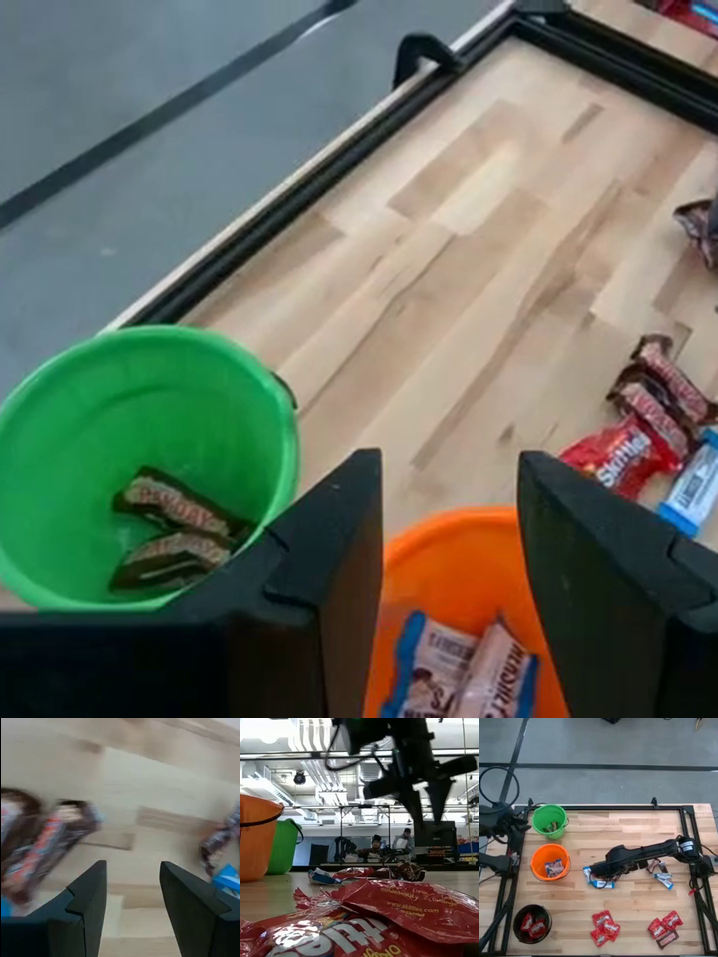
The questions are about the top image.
Q: how far left-right is the green bucket at x=50, y=439 relative to the hand
A: left 0.213 metres
Q: the orange bucket at x=448, y=549 less than 0.58 metres from the end effector fingertips
True or false?
A: true
Q: How far forward along the approach axis does the green bucket at x=50, y=439 sit relative to the gripper's fingertips?
A: 0.243 metres
